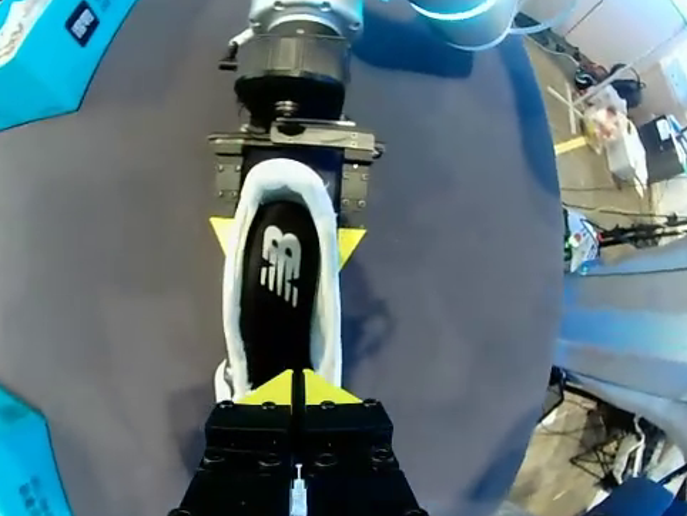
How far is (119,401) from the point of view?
0.23 meters

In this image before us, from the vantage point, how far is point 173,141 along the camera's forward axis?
10.09 inches

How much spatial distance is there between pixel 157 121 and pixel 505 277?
414 millimetres

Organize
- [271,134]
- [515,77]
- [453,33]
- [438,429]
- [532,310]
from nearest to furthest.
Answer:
[271,134], [453,33], [438,429], [532,310], [515,77]

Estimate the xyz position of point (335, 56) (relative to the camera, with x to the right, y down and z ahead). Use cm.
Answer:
(0.0, -11.5, 14.5)

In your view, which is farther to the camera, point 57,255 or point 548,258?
point 548,258

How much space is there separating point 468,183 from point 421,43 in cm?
19.8

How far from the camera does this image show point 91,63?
0.23m

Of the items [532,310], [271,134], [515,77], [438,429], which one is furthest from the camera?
[515,77]

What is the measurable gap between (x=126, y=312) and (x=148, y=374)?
0.216ft

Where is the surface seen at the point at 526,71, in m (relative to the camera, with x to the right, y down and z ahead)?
(0.301, -0.284, 0.341)

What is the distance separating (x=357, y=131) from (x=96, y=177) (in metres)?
0.28

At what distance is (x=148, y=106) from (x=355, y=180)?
252mm

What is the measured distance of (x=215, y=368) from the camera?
24.8 cm

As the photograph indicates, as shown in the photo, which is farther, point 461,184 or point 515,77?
point 515,77

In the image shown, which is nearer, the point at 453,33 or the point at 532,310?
the point at 453,33

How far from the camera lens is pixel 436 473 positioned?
272mm

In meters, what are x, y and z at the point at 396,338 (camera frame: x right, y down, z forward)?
(0.052, 0.075, 0.275)

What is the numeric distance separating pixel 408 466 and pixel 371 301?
0.19 m

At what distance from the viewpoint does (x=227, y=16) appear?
0.28 m

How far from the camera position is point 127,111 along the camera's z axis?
9.81 inches

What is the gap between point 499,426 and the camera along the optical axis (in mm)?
287

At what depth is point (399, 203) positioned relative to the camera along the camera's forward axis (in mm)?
286
